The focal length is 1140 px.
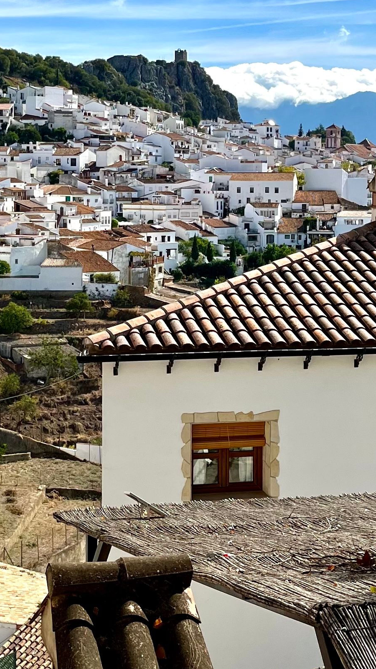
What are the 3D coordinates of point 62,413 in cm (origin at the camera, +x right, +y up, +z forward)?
(-688, -425, 6342)

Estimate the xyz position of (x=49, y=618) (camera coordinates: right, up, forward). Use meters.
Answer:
(-0.43, -0.86, 3.65)

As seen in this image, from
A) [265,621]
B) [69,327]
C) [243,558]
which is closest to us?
[243,558]

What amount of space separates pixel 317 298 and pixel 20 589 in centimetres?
2093

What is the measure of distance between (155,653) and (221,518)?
268 cm

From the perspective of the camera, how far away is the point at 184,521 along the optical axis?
19.6 feet

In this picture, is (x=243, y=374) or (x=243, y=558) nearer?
(x=243, y=558)

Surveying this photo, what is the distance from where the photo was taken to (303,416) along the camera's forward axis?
33.3 ft

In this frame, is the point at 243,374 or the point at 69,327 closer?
the point at 243,374

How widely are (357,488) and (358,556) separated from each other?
544 centimetres

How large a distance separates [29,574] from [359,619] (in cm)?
3077

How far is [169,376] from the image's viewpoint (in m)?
9.80

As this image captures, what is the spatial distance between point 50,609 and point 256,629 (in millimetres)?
5542

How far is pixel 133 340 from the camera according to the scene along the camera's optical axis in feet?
31.8

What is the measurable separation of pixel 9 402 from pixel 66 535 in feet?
57.8

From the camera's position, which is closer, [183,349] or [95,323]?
[183,349]

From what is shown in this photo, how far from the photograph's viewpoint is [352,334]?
33.0ft

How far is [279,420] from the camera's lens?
1009 cm

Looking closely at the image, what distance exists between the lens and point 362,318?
33.9 feet

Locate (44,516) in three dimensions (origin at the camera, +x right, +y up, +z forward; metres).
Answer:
(-5.88, -7.33, 47.96)

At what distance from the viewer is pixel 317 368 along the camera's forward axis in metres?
10.1

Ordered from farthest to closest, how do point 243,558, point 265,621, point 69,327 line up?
1. point 69,327
2. point 265,621
3. point 243,558

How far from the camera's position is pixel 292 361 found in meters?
10.0
